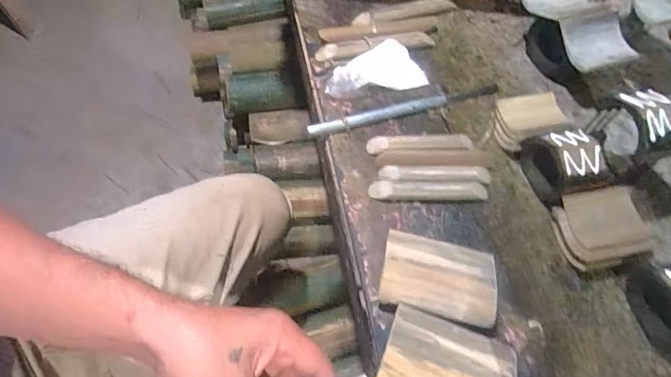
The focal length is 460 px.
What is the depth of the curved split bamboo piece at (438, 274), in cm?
40.4
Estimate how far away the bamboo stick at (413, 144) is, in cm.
49.0
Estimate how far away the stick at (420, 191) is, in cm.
45.9
